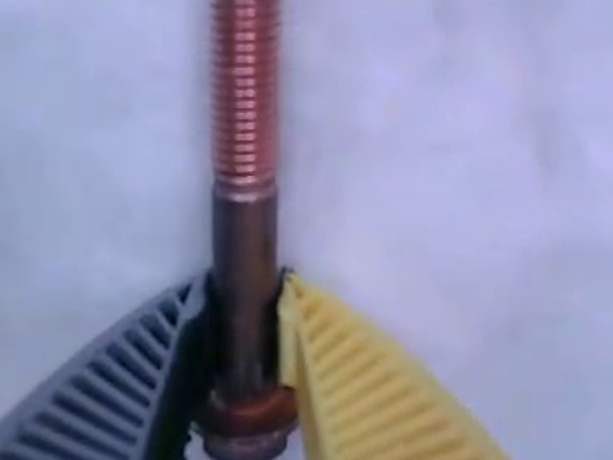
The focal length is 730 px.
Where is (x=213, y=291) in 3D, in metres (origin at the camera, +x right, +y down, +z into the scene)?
(-0.015, 0.010, 0.117)

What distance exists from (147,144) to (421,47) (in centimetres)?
4.3

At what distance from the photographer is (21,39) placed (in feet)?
0.338

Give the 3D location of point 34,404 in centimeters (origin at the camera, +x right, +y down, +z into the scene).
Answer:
(-3.5, 2.2, 9.5)

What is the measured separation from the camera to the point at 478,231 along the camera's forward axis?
116mm

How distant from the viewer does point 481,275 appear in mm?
120

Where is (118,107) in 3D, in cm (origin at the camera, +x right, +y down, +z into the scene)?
(-2.8, -1.8, 10.8)

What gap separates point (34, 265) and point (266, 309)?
0.040 m

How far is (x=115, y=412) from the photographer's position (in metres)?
0.096

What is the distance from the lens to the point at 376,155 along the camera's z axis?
110mm

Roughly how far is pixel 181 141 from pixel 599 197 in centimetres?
6.4

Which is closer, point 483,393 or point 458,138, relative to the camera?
point 458,138

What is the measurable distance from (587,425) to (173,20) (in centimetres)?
9.9

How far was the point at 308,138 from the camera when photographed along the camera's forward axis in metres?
0.109

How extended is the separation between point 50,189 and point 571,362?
0.299 ft

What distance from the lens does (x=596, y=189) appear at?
0.113 meters

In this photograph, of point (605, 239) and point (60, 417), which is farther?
point (605, 239)

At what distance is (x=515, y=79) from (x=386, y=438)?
0.173ft

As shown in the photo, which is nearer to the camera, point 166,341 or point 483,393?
point 166,341

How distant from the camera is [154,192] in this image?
114mm

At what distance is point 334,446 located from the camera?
0.309ft
